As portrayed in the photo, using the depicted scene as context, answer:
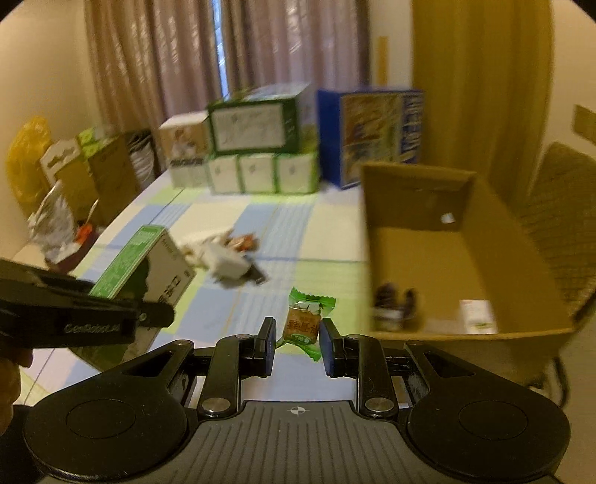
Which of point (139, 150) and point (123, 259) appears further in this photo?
point (139, 150)

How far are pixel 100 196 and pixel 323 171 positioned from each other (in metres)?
1.083

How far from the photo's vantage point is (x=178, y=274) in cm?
20.5

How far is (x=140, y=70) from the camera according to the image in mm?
1237

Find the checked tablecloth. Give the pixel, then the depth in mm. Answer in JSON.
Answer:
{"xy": [260, 219], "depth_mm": 554}

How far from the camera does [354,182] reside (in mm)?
627

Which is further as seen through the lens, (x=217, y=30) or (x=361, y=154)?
(x=217, y=30)

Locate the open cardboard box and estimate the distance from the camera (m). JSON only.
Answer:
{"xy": [421, 260], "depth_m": 0.430}

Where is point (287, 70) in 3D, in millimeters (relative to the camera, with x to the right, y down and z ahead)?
(-58, -1009, 1259)

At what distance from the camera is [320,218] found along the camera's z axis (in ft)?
1.782

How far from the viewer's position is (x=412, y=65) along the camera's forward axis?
569 millimetres

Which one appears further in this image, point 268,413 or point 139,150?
point 139,150

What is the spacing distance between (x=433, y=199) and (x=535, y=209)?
1.721 feet

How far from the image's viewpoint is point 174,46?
1.162 meters

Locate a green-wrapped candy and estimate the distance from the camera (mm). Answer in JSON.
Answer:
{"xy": [304, 323], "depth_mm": 147}

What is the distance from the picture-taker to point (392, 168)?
1.392 feet

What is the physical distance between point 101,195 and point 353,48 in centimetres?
146.5

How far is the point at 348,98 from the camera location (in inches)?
19.38

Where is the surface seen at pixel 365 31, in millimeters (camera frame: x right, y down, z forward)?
(346, -1166, 1057)

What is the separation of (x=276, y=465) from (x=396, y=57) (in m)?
1.006
